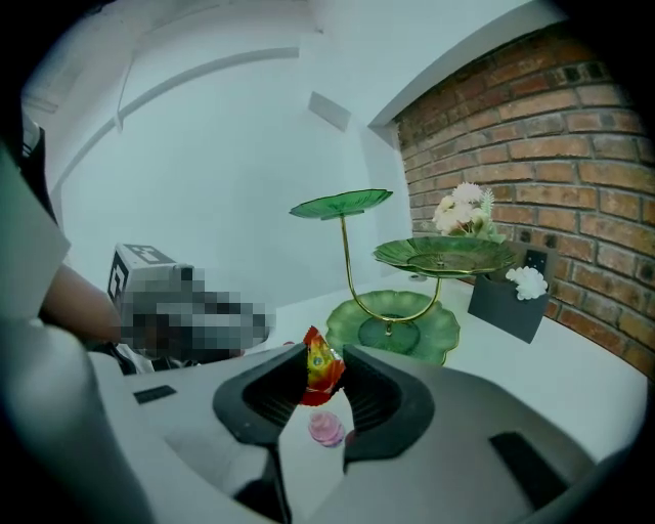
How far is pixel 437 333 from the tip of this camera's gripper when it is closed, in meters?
0.247

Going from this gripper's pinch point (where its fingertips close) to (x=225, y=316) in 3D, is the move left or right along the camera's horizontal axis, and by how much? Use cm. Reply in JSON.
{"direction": "left", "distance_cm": 8.3}

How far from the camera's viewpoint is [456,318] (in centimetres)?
27.8

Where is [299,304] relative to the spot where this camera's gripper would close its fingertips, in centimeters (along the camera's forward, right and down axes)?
(39.4, -8.8, 6.4)

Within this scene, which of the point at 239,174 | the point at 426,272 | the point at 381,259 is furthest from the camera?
the point at 239,174

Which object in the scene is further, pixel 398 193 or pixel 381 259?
pixel 398 193

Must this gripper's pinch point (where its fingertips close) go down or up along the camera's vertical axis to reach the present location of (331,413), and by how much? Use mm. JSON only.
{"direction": "down", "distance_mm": 152}

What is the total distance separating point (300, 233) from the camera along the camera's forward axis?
73.8cm

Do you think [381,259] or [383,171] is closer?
[381,259]

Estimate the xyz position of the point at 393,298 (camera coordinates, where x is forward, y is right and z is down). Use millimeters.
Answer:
(362, 161, 72)

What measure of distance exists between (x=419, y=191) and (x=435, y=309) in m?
0.570

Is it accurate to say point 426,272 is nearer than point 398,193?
Yes

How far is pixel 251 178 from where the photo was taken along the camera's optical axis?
0.631m

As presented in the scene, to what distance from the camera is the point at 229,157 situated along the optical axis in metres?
0.581

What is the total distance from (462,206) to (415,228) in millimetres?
483

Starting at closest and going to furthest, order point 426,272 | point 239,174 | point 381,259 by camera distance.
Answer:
point 426,272, point 381,259, point 239,174

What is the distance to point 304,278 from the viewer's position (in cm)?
79.5

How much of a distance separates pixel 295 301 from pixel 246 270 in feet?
0.987

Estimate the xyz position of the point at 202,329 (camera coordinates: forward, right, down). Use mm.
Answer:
(100, -101, 48)

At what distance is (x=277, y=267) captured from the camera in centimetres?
75.6

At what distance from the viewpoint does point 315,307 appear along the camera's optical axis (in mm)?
465

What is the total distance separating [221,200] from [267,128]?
42.2cm

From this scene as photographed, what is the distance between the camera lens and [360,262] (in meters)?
0.827

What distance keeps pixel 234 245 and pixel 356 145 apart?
0.749 m

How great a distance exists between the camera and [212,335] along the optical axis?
0.342ft

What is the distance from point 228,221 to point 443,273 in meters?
0.824

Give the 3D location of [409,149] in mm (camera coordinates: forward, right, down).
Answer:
(556, 371, -541)
